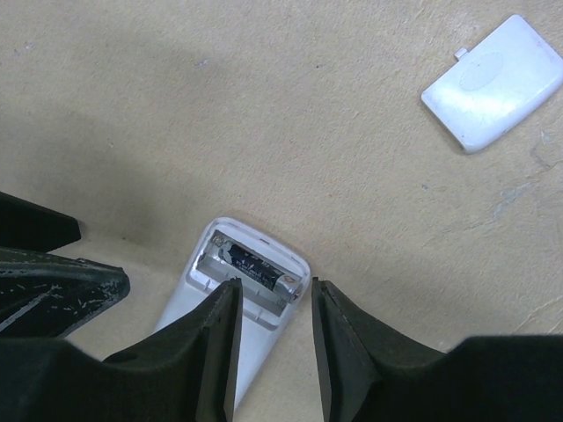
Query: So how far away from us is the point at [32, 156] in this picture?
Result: The point at [32, 156] sits about 199 mm away.
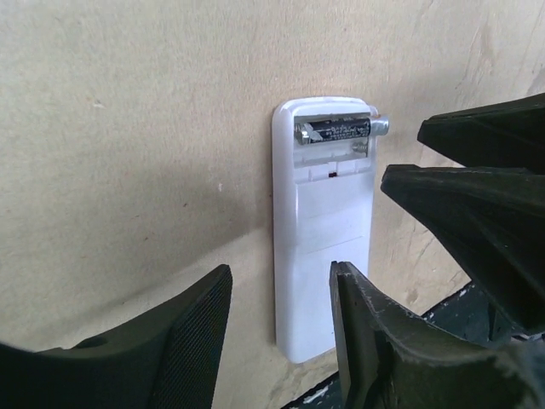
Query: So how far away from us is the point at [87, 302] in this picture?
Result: The point at [87, 302] sits about 142 mm away.
